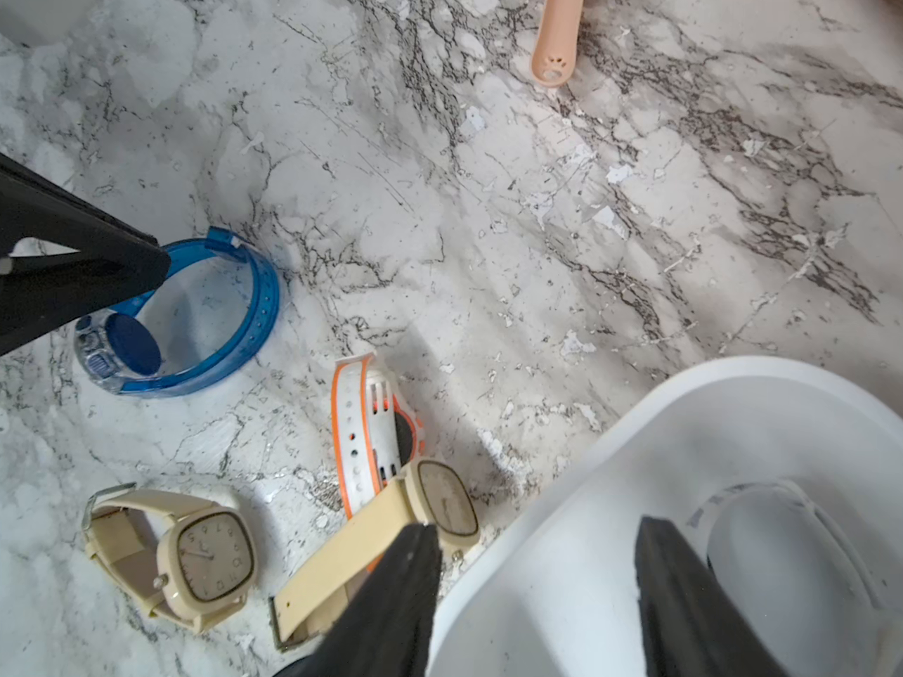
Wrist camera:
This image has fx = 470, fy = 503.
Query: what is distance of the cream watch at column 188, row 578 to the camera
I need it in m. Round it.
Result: 0.17
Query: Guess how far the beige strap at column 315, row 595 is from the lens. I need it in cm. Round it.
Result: 16
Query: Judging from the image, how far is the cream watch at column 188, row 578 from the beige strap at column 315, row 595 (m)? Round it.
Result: 0.05
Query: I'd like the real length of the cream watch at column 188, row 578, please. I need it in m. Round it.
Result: 0.07
